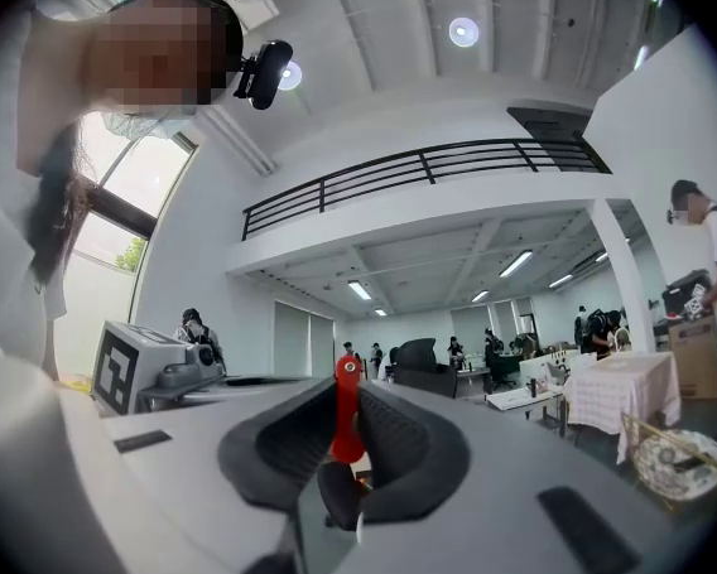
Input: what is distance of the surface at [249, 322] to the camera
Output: 305.4 centimeters
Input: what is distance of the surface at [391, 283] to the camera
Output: 455.8 centimeters
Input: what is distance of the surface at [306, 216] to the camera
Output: 277.2 centimeters
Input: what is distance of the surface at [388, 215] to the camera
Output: 208.6 centimeters
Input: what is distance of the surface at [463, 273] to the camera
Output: 385.6 centimeters
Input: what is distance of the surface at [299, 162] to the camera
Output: 322.1 centimeters
